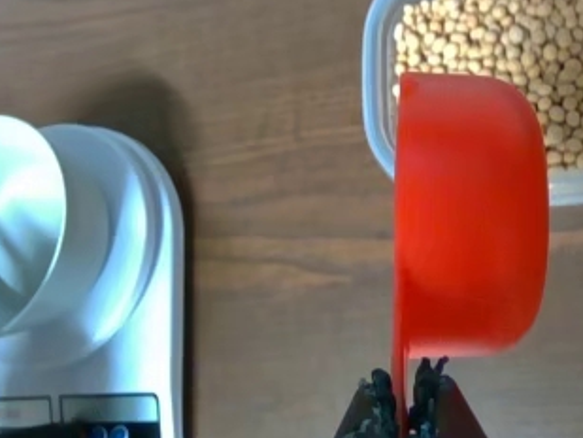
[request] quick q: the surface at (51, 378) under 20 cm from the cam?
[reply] no
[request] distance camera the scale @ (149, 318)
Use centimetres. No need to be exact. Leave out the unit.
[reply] 36
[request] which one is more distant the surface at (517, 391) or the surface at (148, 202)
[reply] surface at (148, 202)
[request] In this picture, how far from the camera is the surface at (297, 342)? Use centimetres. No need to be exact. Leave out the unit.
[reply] 34
